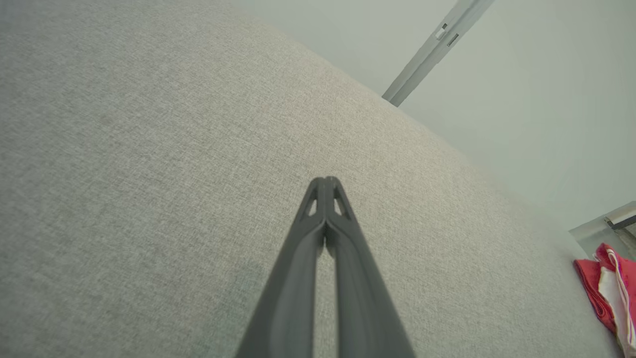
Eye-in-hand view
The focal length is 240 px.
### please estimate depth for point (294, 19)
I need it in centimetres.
66.2 centimetres

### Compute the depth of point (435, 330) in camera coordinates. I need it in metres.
0.180 metres

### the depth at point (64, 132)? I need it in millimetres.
135 millimetres

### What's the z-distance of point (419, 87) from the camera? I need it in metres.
0.737 metres

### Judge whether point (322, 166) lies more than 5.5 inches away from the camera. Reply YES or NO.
YES

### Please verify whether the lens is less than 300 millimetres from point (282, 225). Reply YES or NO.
YES

